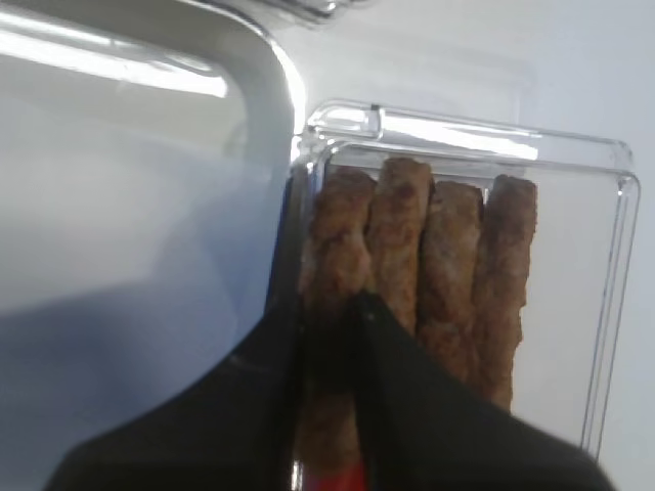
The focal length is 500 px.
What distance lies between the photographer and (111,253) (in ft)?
0.53

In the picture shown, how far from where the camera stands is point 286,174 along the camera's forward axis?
176 mm

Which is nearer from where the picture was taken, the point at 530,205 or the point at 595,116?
the point at 530,205

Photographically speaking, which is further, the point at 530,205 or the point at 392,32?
the point at 392,32

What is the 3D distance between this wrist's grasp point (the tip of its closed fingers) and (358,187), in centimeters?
4.8

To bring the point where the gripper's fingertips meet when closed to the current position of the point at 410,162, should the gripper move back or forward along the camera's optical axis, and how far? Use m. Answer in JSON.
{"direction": "forward", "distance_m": 0.033}

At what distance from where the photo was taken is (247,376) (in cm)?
7.9

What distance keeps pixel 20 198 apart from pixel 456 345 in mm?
134

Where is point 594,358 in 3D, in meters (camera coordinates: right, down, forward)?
(0.145, 0.071, 0.278)

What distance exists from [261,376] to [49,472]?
0.414 ft

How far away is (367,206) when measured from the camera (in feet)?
0.44

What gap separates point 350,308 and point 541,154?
167 millimetres

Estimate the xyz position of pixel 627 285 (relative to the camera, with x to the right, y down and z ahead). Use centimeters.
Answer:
(16.7, 3.1, 28.3)

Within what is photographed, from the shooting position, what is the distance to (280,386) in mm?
79

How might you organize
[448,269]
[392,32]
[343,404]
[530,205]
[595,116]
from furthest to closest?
[595,116] → [392,32] → [530,205] → [448,269] → [343,404]

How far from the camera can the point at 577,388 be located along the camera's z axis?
0.901ft

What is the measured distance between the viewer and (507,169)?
0.23 meters

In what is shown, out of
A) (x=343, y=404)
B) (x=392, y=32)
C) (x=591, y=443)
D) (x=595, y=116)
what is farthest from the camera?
(x=591, y=443)

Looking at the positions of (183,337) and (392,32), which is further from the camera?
(392,32)

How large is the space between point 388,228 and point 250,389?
69mm

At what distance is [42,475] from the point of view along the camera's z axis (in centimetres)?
16.0

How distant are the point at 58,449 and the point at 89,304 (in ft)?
0.16

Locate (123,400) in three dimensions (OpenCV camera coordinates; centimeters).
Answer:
(-6.9, 5.7, 16.8)

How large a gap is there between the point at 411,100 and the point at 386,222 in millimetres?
89

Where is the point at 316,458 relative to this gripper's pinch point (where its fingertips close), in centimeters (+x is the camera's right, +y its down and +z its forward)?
(-0.3, 2.2, 0.1)

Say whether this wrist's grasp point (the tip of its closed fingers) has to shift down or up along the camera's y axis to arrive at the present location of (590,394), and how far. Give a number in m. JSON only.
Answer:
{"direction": "down", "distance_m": 0.058}

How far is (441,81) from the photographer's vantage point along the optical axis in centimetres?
21.0
